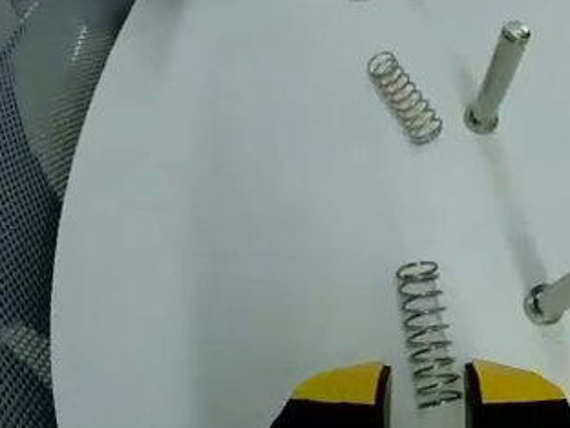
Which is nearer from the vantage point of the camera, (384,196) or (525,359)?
(525,359)

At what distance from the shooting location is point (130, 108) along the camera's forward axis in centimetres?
20.4

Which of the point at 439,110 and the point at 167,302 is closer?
the point at 167,302

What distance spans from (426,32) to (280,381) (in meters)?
0.197

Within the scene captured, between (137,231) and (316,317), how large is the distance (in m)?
0.088

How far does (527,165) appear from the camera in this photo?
14.7cm

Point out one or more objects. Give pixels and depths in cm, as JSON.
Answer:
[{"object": "spring", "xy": [430, 333], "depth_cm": 12.4}]

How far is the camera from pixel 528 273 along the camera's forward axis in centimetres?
12.6

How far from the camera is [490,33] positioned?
192 millimetres

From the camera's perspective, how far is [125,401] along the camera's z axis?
133 mm

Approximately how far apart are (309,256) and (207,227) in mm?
45

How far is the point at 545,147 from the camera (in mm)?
150

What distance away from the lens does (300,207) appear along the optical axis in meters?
0.157

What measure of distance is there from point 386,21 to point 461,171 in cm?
11.4

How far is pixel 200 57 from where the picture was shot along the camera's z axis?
0.702 feet

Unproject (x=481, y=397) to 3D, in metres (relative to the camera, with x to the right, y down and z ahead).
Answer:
(0.046, 0.048, 0.081)

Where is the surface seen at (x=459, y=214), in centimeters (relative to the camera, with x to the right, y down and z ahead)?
(6.9, 0.1, 14.3)

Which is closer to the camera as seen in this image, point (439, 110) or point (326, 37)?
point (439, 110)
